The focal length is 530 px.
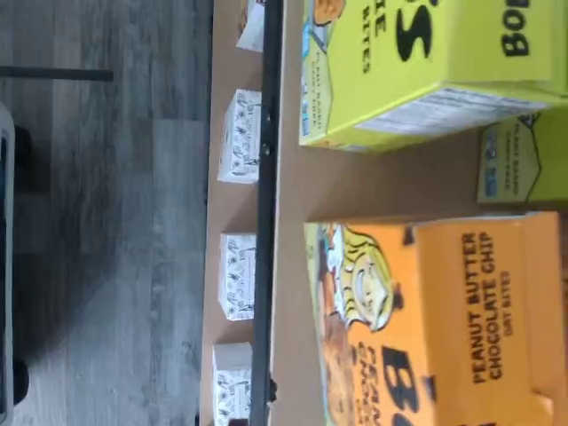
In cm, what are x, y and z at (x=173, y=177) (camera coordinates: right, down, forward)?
(-22.1, -8.6, 100.2)

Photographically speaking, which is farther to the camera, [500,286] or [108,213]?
[108,213]

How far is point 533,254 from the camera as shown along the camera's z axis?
0.556 feet

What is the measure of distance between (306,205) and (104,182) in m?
0.756

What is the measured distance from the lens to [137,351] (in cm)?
98.1

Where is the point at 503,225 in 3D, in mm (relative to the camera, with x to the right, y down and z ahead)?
(66, 1, 167)

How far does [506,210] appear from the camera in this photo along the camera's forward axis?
0.328 meters

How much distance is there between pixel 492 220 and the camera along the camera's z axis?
167 millimetres

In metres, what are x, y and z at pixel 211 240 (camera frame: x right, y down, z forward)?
(-0.141, 0.031, 0.944)

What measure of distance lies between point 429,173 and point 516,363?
0.173 metres

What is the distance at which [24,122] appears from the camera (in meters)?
0.949

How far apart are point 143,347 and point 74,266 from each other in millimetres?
191

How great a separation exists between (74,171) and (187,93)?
249mm

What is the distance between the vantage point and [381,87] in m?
0.203

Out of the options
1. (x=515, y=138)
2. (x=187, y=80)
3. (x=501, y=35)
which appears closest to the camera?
(x=501, y=35)

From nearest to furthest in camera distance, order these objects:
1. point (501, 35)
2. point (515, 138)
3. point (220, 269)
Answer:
point (501, 35), point (515, 138), point (220, 269)

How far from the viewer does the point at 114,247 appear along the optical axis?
977 millimetres

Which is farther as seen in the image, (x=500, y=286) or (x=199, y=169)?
(x=199, y=169)

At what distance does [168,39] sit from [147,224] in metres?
0.348

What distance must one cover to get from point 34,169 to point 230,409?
1.795 feet

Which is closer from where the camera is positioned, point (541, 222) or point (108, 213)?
point (541, 222)

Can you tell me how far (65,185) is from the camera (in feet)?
3.154

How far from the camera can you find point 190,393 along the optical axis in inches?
39.39
